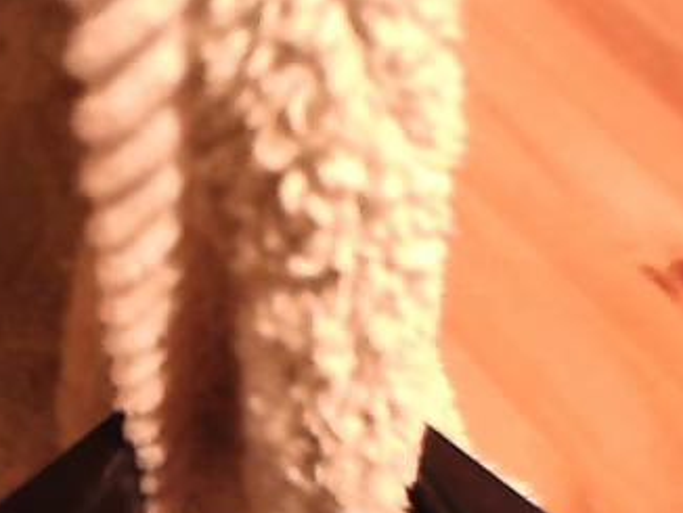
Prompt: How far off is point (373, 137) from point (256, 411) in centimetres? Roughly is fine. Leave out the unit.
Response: 3

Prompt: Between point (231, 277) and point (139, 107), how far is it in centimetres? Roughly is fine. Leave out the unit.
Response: 2

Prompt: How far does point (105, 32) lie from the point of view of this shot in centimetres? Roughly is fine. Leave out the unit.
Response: 8

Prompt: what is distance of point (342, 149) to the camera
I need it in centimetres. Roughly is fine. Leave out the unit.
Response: 8

